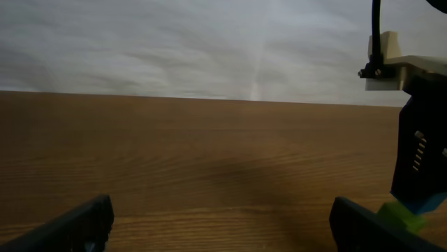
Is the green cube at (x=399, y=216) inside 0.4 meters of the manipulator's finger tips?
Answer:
Yes
